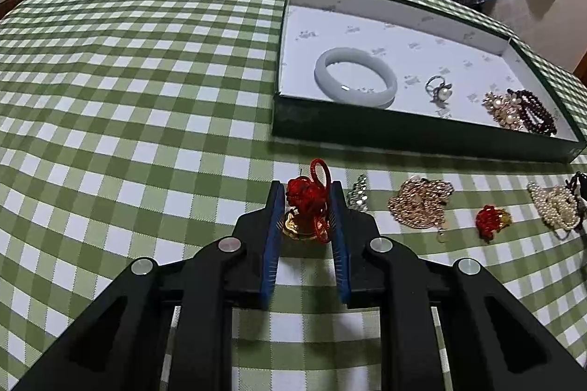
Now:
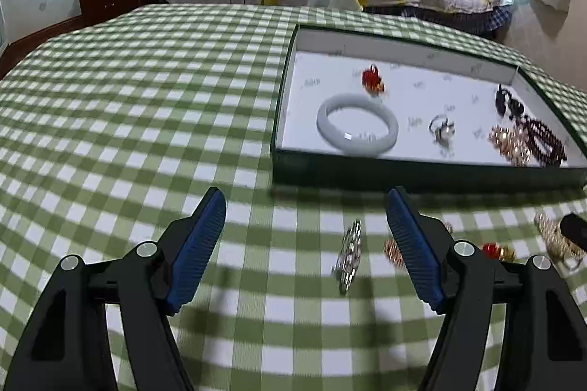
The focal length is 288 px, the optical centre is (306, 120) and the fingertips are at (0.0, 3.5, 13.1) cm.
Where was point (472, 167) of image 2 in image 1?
[469, 129]
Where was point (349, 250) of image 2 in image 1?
[356, 205]
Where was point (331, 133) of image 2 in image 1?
[330, 85]
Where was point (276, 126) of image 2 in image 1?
[277, 75]
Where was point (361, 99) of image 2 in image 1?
[359, 54]
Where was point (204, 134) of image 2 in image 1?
[196, 84]
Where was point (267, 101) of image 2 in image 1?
[261, 51]
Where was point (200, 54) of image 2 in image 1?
[189, 5]
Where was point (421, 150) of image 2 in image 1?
[418, 108]
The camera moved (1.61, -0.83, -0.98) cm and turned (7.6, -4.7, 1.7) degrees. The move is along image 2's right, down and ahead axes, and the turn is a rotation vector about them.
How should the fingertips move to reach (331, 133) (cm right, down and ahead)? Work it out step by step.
Same point in image 1: (330, 85)
Lens distortion: small
Without the rotation = (330, 85) rotated by (-7.6, 4.7, -1.7) degrees = (353, 122)
Shift in x = 353 - 331 = 22 px
Pixels from centre = 353 - 306 = 47 px
Depth = (focal length × move right - pixels from centre × move ahead) / shift = (288 × 1.61 - 47 × (-0.98)) / 22 = (463.68 - (-46.06)) / 22 = 509.74 / 22 = 23.2 cm
Right of the camera = (x - centre x) × depth / focal length = (331 - 306) × 23.2 / 288 = 2.0 cm
Down from the camera = (y - centre y) × depth / focal length = (133 - 120) × 23.2 / 288 = 1.0 cm
Offset = (right, down, depth) - fingertips = (2.0, 1.0, 23.2) - (0.0, 3.5, 13.1) = (2.0, -2.5, 10.1) cm
Between the fingers? no
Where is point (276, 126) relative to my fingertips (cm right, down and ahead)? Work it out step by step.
Same point in image 1: (277, 75)
Lens distortion: small
Without the rotation = (277, 75) rotated by (-7.6, 4.7, -1.7) degrees = (300, 114)
Shift in x = 300 - 276 = 24 px
Pixels from centre = 300 - 306 = -6 px
Depth = (focal length × move right - pixels from centre × move ahead) / shift = (288 × 1.61 - (-6) × (-0.98)) / 24 = (463.68 - 5.88) / 24 = 457.8 / 24 = 19.1 cm
Right of the camera = (x - centre x) × depth / focal length = (276 - 306) × 19.1 / 288 = -2.0 cm
Down from the camera = (y - centre y) × depth / focal length = (126 - 120) × 19.1 / 288 = 0.4 cm
Offset = (right, down, depth) - fingertips = (-2.0, 0.4, 19.1) - (0.0, 3.5, 13.1) = (-2.0, -3.1, 6.0) cm
Between the fingers? no
